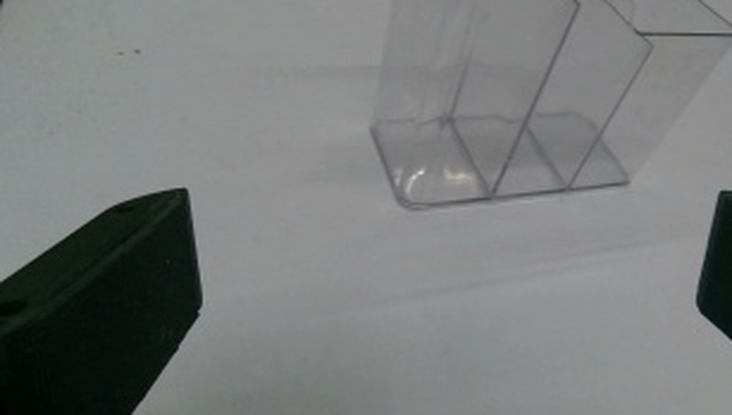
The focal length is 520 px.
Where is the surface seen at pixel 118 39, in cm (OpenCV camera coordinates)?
(-12.7, -8.7, 27.9)

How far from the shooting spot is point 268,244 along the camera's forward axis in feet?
0.670

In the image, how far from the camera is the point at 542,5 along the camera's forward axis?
159 millimetres

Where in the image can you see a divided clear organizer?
[528, 70]

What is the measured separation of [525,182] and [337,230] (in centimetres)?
9.0

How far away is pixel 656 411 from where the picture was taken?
175mm

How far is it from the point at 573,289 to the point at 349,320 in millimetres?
94

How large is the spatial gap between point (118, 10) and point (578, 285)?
0.914 feet

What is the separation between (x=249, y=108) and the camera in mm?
256

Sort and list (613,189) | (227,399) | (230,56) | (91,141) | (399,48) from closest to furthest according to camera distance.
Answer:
(227,399)
(399,48)
(91,141)
(613,189)
(230,56)

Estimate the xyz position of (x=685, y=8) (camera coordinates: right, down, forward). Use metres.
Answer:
(0.142, -0.089, 0.216)

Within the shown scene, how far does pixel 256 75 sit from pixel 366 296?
0.142 m

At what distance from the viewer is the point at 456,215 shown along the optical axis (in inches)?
8.94

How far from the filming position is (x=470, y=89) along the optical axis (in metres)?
0.181

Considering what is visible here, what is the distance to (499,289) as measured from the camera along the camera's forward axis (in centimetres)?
20.3

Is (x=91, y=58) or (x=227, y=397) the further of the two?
(x=91, y=58)

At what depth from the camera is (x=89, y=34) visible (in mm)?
277

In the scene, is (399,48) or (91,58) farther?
(91,58)
